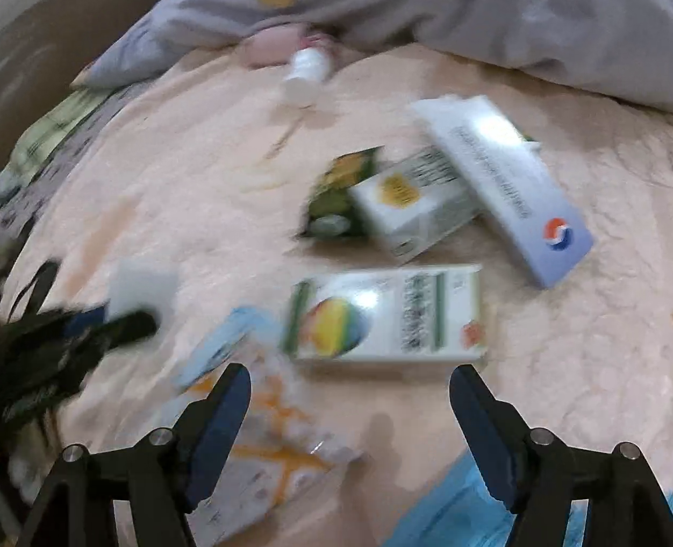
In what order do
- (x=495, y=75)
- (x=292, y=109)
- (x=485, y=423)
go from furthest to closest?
(x=292, y=109)
(x=495, y=75)
(x=485, y=423)

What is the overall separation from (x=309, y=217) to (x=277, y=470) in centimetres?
15.8

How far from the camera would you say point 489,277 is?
183 mm

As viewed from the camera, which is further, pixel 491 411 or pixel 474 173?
pixel 474 173

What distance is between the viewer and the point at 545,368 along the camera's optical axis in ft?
0.465

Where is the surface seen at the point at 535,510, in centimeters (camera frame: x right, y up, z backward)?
(4.0, -4.8, -4.5)

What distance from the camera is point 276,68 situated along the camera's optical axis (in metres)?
0.400

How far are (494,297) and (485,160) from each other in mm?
77

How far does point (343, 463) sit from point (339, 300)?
0.284ft

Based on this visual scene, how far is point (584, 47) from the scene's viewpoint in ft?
0.462

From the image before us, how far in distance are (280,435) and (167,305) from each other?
103 millimetres

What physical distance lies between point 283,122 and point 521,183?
269mm

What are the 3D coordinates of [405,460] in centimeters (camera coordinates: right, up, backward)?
(3.4, -9.3, -14.4)

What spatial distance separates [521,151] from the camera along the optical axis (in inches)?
6.10

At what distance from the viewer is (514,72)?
24.6cm

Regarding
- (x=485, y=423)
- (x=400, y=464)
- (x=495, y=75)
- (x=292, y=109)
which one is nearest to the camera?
(x=485, y=423)

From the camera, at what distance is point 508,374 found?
0.489 feet

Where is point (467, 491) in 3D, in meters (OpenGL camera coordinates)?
(0.053, -0.089, -0.107)

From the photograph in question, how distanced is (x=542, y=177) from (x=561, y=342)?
0.297 ft

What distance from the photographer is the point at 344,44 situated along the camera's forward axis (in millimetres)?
364

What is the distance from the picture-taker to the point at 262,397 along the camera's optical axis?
16.5cm

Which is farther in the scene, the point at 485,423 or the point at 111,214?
the point at 111,214
